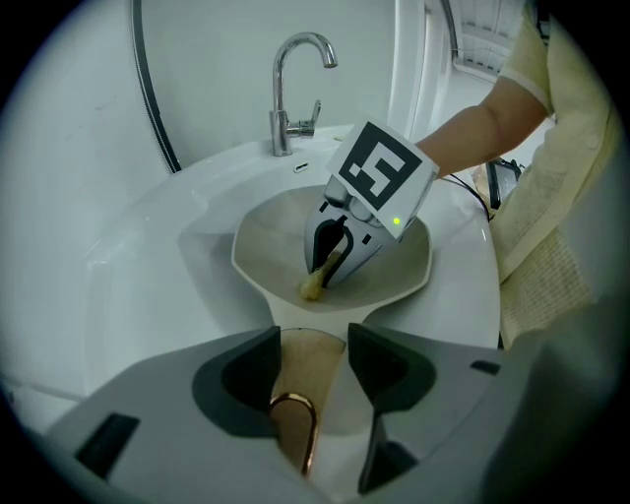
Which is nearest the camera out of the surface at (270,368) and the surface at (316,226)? surface at (270,368)
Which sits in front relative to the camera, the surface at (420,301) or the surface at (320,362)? surface at (320,362)
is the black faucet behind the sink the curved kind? the faucet is curved, but it's shiny silver chrome rather than black.
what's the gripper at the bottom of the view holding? it's holding the handle of a pale, wide pan-like container.
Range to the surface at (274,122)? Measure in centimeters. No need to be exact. 26
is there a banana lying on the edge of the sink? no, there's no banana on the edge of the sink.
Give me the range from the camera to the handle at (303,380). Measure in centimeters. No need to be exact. 8
